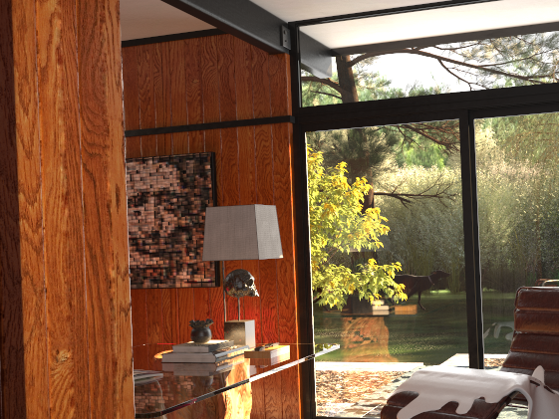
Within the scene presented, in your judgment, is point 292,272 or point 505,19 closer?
point 505,19

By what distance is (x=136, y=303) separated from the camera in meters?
5.96

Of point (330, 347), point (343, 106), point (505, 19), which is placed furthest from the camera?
point (343, 106)

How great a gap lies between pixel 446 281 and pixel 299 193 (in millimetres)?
1082

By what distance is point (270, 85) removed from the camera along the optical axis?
5621 mm

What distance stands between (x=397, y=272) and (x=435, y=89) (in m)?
1.13

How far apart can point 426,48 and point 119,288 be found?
3.94 m

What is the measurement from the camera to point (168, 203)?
580 cm

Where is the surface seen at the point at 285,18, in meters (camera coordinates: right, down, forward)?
(0.04, -1.19, 5.56)

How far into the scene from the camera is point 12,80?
4.87ft

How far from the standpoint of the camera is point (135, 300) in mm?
5957

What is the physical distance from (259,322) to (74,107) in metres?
4.08

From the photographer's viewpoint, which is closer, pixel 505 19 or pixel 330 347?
pixel 330 347

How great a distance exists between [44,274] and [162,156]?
434 centimetres

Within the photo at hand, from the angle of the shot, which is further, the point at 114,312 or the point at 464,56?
the point at 464,56

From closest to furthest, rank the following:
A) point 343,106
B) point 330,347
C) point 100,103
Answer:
point 100,103
point 330,347
point 343,106

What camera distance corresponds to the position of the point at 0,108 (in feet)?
4.76

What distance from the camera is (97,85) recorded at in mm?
1715

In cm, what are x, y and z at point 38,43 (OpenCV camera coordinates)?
(-42, -29, 155)

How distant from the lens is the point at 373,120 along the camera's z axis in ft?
17.8

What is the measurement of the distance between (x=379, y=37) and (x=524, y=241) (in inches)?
60.1

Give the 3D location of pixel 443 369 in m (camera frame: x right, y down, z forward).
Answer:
(0.76, 0.75, 4.06)

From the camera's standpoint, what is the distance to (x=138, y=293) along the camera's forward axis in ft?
19.5
